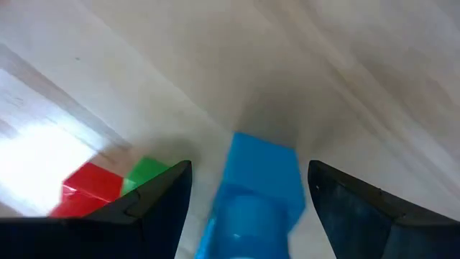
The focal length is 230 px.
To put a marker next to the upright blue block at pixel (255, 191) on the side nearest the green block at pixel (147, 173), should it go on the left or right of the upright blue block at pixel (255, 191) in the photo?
left

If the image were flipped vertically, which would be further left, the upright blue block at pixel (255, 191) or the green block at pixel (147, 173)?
the green block

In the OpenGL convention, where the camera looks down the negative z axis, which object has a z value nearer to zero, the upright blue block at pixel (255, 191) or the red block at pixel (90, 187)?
the upright blue block

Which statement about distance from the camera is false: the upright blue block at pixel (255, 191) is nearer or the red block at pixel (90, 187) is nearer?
the red block is nearer

